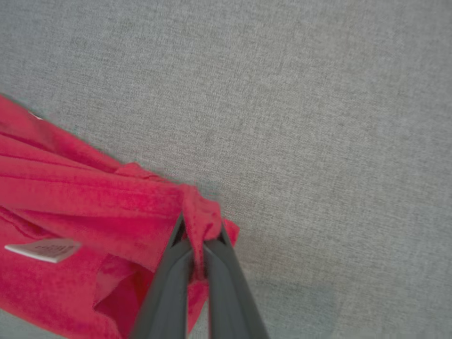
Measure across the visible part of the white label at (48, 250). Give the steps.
Real size ~ 4.3 cm
Edge pixels: (9, 250), (77, 250)
Apparent size = 77 - 9 = 68 px
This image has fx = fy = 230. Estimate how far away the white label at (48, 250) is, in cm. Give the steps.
Depth = focal length * real size / apparent size = 230 * 4.3 / 68 = 14.5 cm
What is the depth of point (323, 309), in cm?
13.7
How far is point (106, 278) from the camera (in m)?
0.138
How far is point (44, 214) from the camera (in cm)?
13.5
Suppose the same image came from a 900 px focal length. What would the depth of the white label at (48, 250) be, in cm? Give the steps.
Depth = focal length * real size / apparent size = 900 * 4.3 / 68 = 56.9 cm
